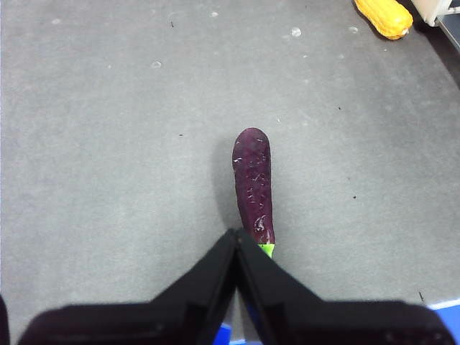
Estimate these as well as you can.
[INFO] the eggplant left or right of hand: right
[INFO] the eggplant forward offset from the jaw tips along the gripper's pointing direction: 0.21 m
